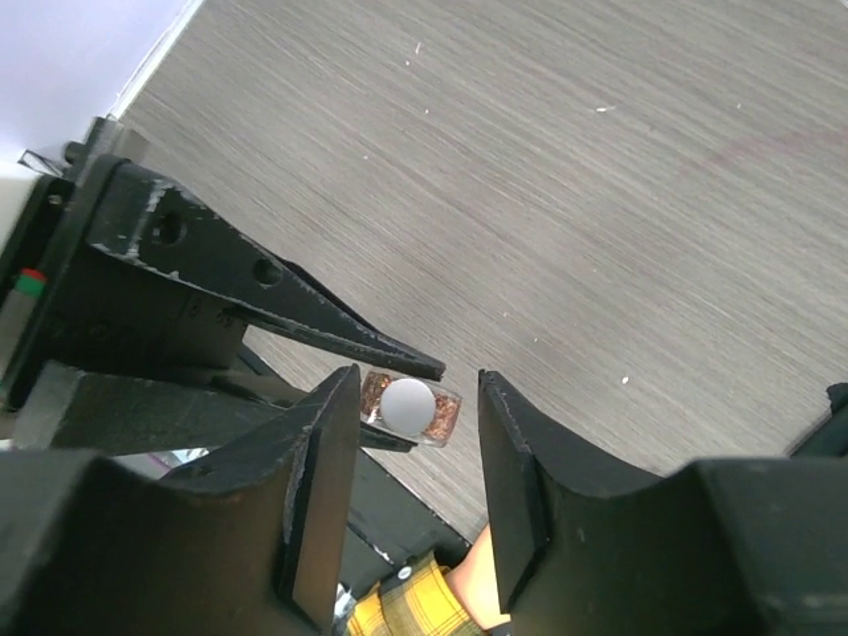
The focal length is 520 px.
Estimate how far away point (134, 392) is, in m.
0.124
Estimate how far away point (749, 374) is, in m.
0.412
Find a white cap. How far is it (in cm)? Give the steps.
Pixel: (407, 400)
Edge pixels: (408, 378), (408, 436)
Apparent span = 436 - 378 = 58 px
True span ~ 1.6 cm
Distance = focal length * true span / apparent span = 520 * 1.6 / 58 = 14.3 cm
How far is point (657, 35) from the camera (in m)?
0.458
